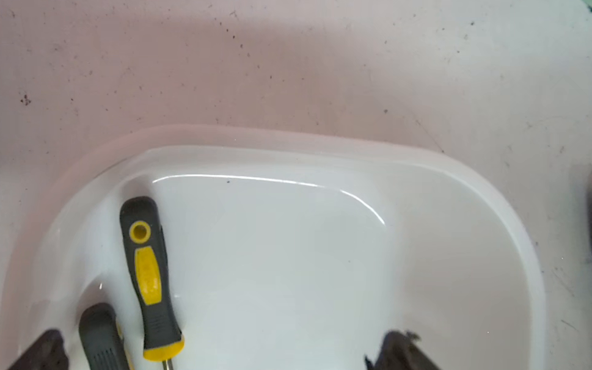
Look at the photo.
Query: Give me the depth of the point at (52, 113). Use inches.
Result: It's roughly 6.2 in from the lens.
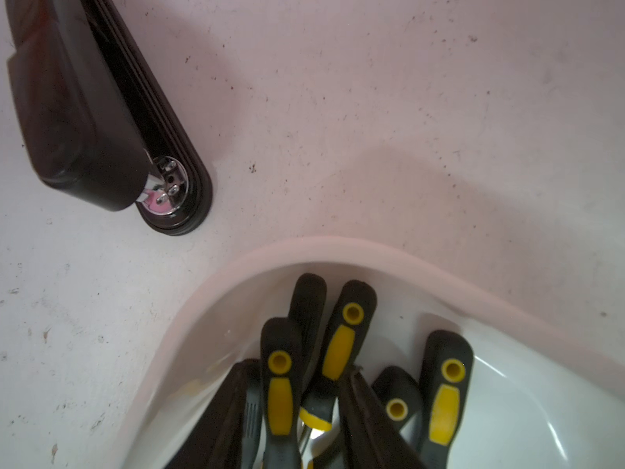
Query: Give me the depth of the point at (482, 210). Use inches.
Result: It's roughly 4.8 in from the lens.
